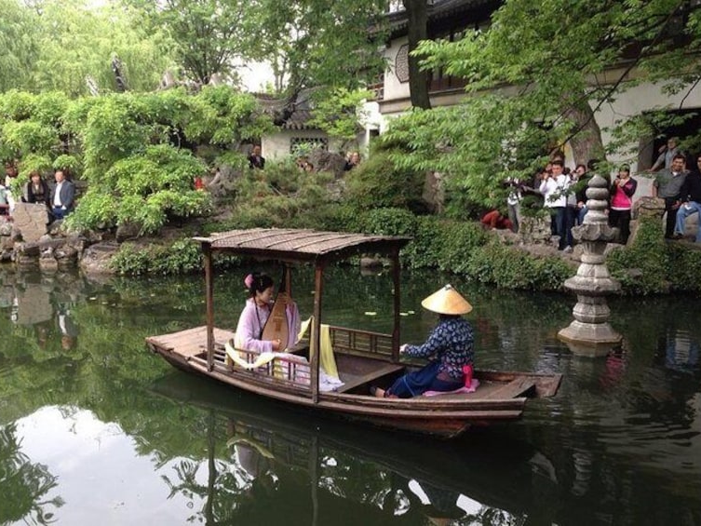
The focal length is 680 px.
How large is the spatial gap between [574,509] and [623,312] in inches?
266

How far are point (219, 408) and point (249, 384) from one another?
2.17 ft

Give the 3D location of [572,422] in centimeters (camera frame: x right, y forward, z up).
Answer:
(225, 689, -161)

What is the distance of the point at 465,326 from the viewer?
628 cm

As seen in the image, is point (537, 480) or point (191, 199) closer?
point (537, 480)

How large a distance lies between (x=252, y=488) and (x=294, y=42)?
14.1m

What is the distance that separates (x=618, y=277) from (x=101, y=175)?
11238mm

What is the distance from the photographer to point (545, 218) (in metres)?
14.0

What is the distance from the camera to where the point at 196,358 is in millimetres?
7592

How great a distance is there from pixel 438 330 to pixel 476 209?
10.7 metres

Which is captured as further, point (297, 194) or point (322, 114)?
point (322, 114)

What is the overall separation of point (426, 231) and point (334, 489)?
1050cm

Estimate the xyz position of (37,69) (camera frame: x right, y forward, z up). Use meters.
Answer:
(-10.51, 22.56, 6.51)

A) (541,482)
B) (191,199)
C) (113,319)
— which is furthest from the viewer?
(191,199)

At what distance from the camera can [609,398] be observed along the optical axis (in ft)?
24.7

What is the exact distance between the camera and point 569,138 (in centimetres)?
712

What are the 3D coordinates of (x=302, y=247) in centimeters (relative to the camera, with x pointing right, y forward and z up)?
(-47, 652, 15)

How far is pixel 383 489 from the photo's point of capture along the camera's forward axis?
18.8ft

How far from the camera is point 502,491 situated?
5608 mm

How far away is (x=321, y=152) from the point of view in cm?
2147

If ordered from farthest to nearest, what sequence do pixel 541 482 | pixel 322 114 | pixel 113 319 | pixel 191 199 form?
pixel 322 114, pixel 191 199, pixel 113 319, pixel 541 482

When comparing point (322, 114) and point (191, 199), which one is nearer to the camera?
point (191, 199)

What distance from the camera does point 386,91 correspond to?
24625 mm
